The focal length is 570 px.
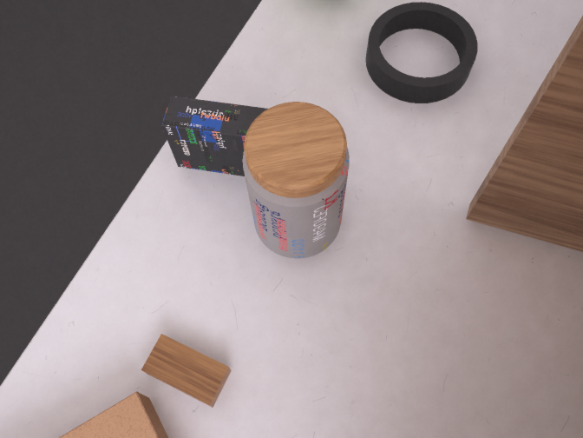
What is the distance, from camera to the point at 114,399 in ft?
1.36

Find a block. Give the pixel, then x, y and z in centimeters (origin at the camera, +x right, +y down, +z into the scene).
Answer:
(186, 370), at (-7.5, 10.8, 40.6)

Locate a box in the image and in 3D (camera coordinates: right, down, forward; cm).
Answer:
[208,134], at (-6.3, -6.4, 43.3)

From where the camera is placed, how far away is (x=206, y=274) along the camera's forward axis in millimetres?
452

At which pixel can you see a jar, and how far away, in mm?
(296,177), 349 mm

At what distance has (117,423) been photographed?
0.37 metres

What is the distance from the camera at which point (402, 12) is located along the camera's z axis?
0.53 meters

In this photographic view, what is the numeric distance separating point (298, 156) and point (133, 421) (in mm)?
203

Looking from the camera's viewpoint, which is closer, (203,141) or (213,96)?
(203,141)

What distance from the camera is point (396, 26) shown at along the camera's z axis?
538 millimetres

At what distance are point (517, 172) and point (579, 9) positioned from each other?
0.27m

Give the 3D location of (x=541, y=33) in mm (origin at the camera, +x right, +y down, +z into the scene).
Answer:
(233, -173, 542)

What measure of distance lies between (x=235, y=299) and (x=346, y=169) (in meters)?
0.14

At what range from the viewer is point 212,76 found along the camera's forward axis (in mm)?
531

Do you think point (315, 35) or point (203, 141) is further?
point (315, 35)

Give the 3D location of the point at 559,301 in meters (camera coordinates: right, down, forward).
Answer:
(0.201, 0.061, 0.437)

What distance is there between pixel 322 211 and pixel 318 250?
71mm

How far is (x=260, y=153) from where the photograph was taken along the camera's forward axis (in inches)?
14.06

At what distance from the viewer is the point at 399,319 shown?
434 mm
